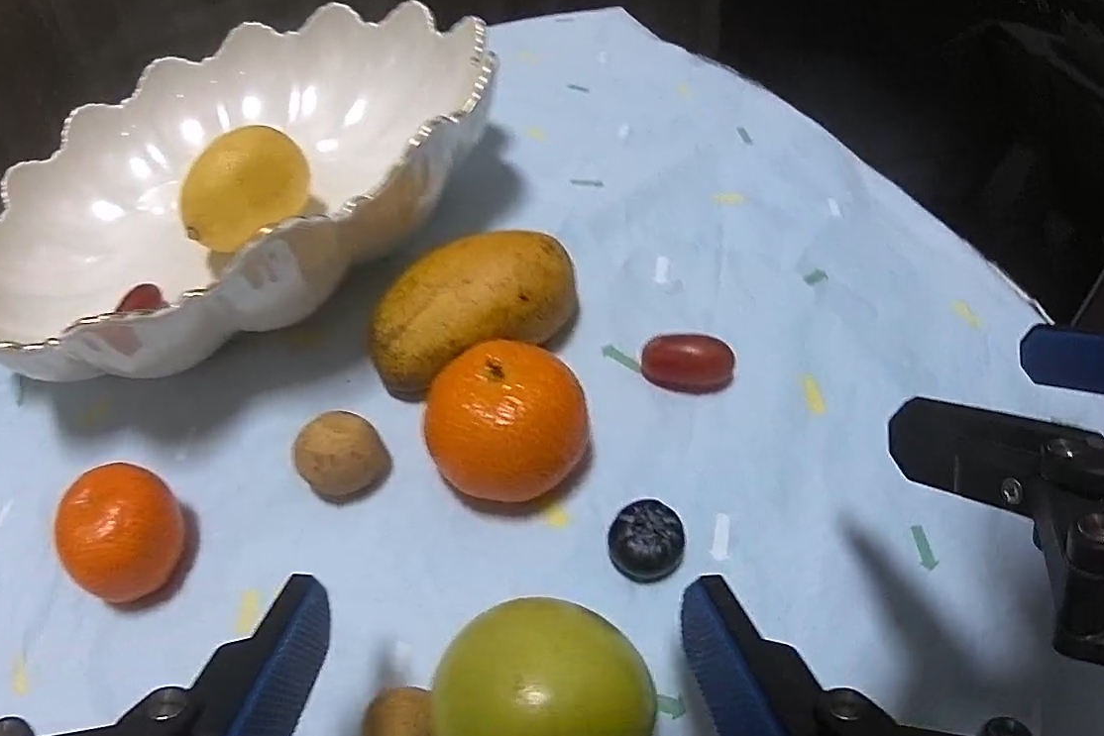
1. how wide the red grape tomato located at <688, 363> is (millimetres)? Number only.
20
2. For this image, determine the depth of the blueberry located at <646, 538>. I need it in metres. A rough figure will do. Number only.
0.15
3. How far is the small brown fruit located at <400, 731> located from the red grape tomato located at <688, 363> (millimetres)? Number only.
137
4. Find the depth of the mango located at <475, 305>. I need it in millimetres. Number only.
189
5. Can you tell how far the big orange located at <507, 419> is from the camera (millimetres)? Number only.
157
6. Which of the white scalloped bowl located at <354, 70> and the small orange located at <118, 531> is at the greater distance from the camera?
white scalloped bowl
